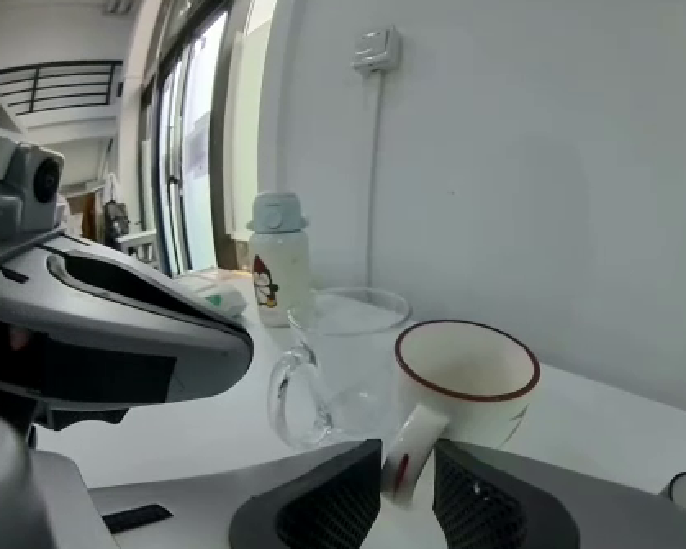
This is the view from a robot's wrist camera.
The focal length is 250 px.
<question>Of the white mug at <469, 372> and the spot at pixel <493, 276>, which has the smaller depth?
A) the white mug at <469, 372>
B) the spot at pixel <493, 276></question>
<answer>A</answer>
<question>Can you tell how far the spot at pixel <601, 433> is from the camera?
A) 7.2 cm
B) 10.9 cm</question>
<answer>B</answer>
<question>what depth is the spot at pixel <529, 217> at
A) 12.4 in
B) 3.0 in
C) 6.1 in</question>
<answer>A</answer>
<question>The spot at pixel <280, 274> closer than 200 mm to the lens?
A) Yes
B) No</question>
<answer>B</answer>
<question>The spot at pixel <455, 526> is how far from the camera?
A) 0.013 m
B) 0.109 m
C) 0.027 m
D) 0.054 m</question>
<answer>D</answer>
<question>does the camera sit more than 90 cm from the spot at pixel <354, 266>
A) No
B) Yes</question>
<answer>A</answer>
